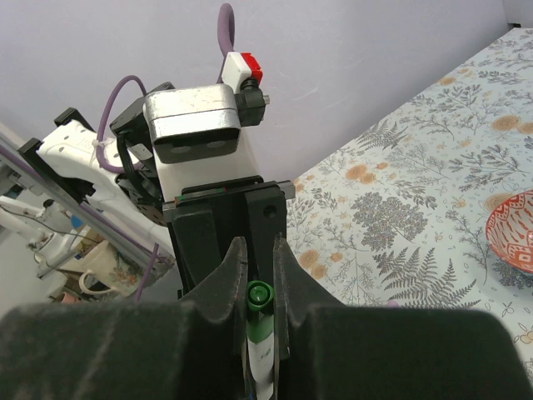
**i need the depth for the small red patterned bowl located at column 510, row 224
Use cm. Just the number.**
39.0

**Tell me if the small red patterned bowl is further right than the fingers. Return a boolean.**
True

